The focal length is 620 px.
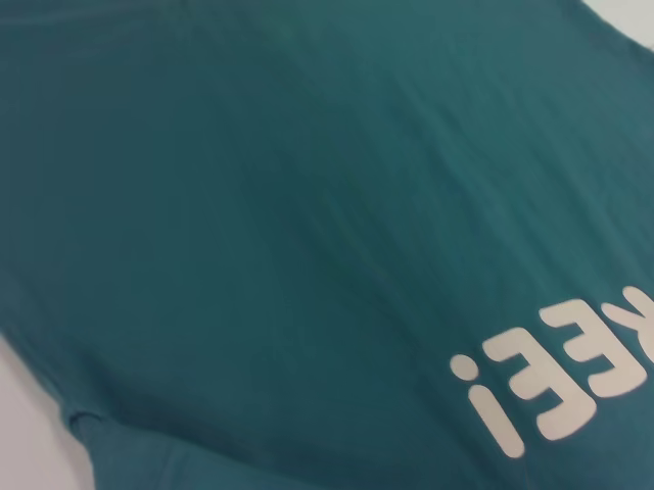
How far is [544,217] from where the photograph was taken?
0.367m

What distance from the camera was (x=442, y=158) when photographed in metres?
0.384

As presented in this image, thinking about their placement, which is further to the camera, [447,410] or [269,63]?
[269,63]

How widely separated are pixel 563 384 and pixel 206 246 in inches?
7.24

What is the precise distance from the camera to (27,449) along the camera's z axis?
239mm

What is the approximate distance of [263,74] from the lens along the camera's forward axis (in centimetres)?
40.6

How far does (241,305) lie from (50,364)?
8.4cm

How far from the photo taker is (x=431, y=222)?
34.9 centimetres

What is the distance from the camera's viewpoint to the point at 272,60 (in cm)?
41.7

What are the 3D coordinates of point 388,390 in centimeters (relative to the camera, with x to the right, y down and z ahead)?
(3.1, 6.3, 27.8)

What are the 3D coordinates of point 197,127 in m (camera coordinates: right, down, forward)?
(-0.071, -0.071, 0.364)

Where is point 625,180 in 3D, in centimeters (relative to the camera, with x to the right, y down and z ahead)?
(19.5, -4.4, 40.2)

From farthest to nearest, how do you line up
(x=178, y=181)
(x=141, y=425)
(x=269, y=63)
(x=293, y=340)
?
(x=269, y=63) > (x=178, y=181) > (x=293, y=340) > (x=141, y=425)

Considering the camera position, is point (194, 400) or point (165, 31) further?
point (165, 31)

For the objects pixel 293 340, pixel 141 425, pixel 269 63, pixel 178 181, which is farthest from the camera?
pixel 269 63

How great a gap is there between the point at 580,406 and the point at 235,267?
175 millimetres

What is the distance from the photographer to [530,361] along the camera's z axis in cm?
30.1

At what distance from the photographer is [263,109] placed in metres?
0.384

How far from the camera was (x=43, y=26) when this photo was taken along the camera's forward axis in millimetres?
396

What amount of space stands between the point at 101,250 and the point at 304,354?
10.9cm

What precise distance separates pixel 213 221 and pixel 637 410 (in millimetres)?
225

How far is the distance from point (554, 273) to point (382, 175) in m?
0.110

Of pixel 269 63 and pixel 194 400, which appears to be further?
pixel 269 63
